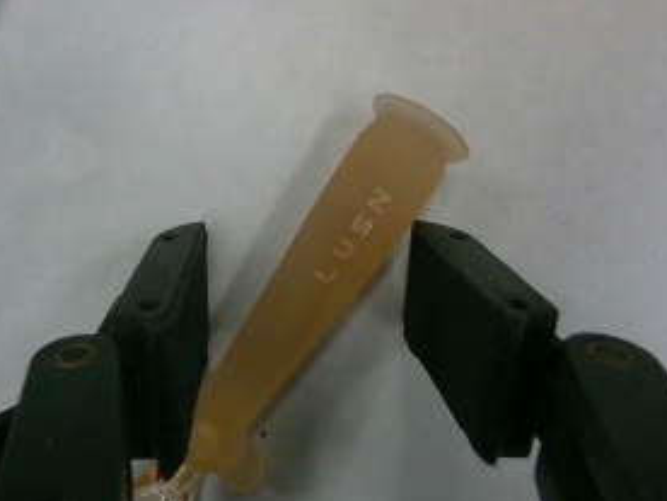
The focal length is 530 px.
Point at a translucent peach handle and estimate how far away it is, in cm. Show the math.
Location: (385, 180)
Endpoints: (213, 472), (430, 112)
Span in pixels = sqrt((430 - 213)^2 + (472 - 112)^2) = 420 px
Real span ≈ 8.1 cm
Depth = focal length * real span / span in pixels = 530 * 8.1 / 420 = 10.2 cm
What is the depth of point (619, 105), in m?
0.113
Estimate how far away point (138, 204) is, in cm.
10.9
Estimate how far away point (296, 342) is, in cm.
9.8
